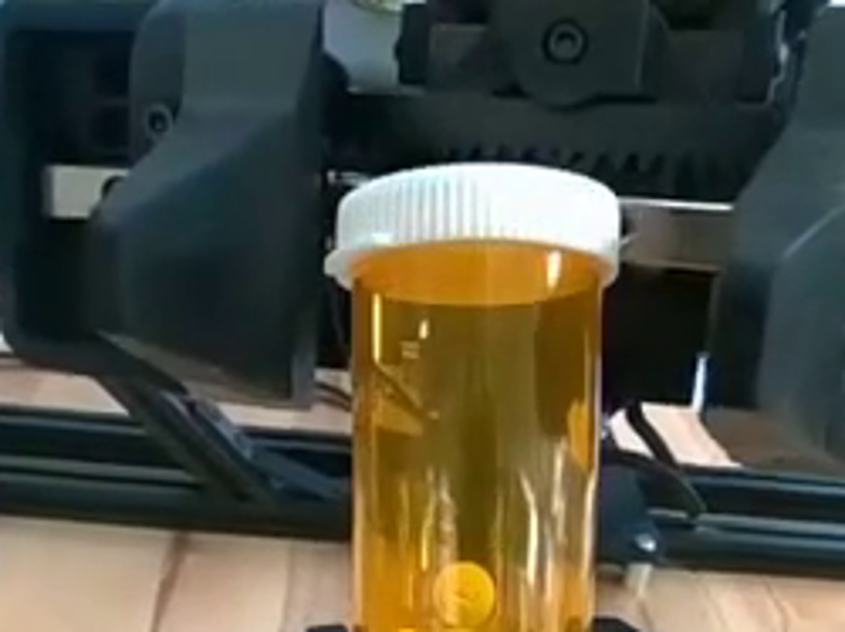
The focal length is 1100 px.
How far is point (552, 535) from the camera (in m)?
0.097
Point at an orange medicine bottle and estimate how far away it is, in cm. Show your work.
Position in the image: (474, 241)
Endpoints: (355, 526), (588, 539)
Size in the image = √((588 − 355)² + (539 − 526)²) = 233 px
Real size ≈ 2.1 cm
Depth = focal length × real size ÷ size in the image = 1100 × 2.1 ÷ 233 = 9.9 cm
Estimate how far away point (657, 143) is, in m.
0.163
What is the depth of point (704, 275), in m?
0.167
